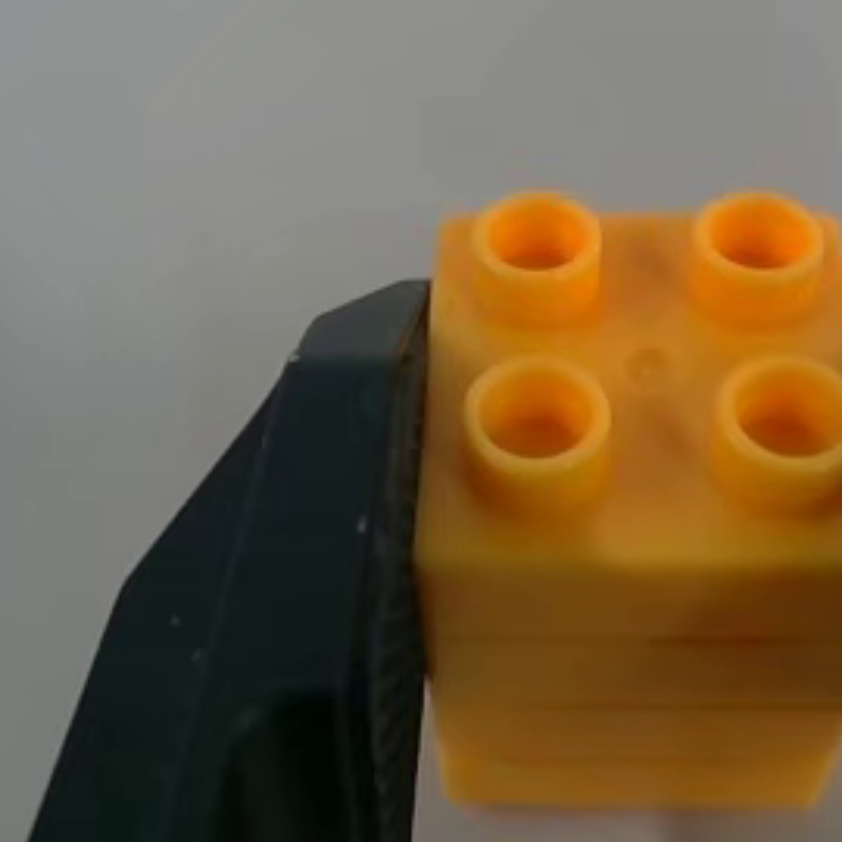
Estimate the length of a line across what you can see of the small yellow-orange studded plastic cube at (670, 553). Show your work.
Actual span ≈ 4.3 cm
Edges: (670, 216), (670, 806)
Span in pixels = 806 - 216 = 590 px
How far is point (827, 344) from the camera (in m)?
0.086
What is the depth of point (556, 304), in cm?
8.5
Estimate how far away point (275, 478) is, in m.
0.068
